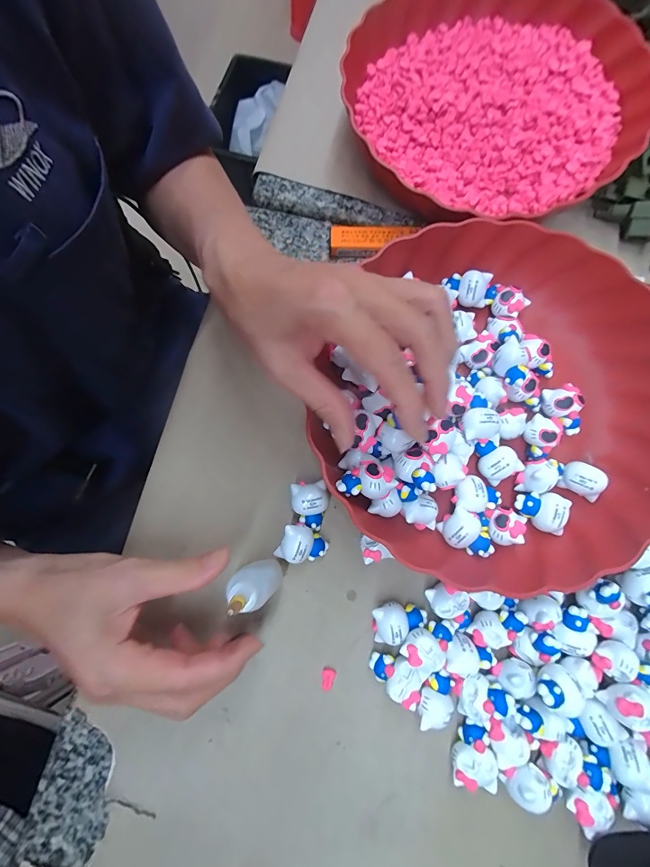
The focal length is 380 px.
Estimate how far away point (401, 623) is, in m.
0.236
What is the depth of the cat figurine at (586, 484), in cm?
25.8
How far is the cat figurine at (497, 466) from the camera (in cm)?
26.2
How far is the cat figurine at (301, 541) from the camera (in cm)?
26.0
